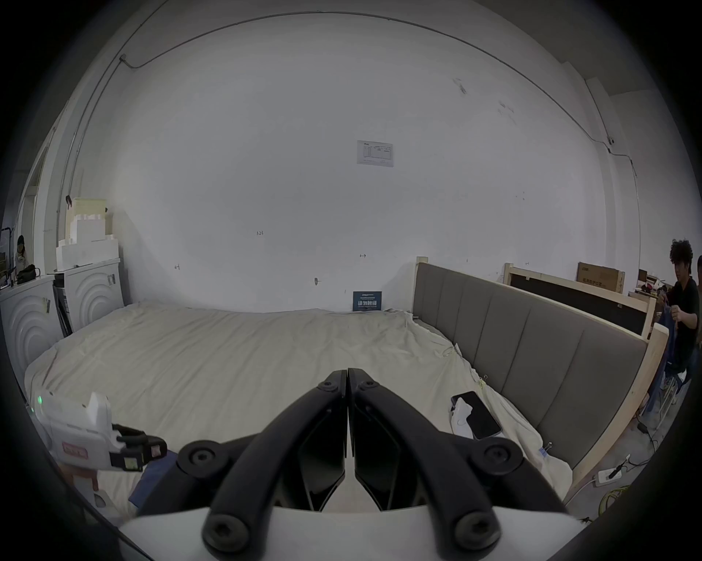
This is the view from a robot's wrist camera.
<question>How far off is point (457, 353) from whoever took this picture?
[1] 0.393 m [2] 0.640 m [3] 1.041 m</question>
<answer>[2] 0.640 m</answer>
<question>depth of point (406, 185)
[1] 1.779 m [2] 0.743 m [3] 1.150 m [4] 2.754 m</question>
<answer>[3] 1.150 m</answer>
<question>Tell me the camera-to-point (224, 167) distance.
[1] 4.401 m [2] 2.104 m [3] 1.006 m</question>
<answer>[3] 1.006 m</answer>
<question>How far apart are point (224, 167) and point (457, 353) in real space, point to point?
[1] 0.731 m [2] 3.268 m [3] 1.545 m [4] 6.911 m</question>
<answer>[3] 1.545 m</answer>
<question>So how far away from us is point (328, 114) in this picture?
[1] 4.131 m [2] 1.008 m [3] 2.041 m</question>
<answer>[2] 1.008 m</answer>
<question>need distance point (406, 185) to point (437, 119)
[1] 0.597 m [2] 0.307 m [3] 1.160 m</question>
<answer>[1] 0.597 m</answer>
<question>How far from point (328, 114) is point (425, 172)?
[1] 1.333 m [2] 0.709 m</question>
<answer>[2] 0.709 m</answer>
